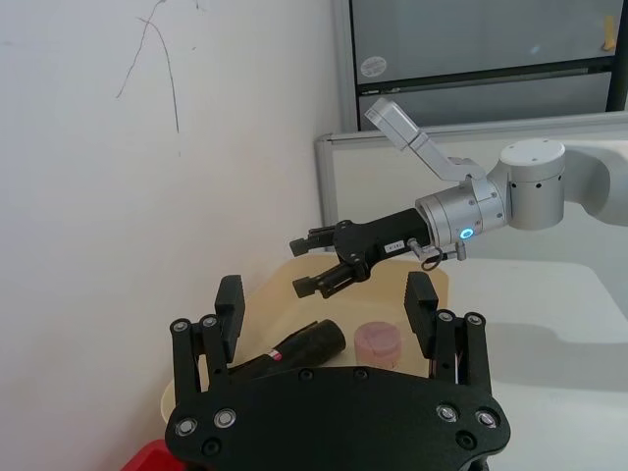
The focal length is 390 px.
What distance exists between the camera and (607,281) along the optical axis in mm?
750

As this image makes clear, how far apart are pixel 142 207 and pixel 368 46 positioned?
73.4 cm

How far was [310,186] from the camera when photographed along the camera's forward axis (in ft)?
2.63

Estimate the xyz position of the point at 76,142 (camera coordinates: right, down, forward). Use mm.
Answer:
(-183, -73, 295)

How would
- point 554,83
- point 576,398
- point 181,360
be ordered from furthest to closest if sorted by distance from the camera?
point 554,83, point 576,398, point 181,360

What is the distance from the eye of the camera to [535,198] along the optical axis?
365 millimetres

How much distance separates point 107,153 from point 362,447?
315 millimetres

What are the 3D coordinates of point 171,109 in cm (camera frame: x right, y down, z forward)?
(-14.5, -13.1, 39.4)

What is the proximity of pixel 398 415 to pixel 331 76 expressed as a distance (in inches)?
34.44

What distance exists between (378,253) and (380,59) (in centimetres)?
67.9

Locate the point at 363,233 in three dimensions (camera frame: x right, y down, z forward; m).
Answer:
(0.051, -0.004, 0.395)

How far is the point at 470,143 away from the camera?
760mm

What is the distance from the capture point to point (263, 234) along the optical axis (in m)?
0.61

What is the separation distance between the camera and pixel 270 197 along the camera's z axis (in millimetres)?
628

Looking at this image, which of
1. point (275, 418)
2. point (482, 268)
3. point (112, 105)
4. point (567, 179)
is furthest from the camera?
point (482, 268)

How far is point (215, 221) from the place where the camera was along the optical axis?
48.3cm

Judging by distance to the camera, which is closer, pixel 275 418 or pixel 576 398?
pixel 275 418

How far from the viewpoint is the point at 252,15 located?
53.4 centimetres

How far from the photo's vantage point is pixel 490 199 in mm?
372

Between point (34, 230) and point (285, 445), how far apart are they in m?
0.26

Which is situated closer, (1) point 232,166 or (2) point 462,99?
(1) point 232,166

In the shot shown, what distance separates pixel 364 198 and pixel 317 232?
0.45 meters

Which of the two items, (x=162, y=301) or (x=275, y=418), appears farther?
(x=162, y=301)
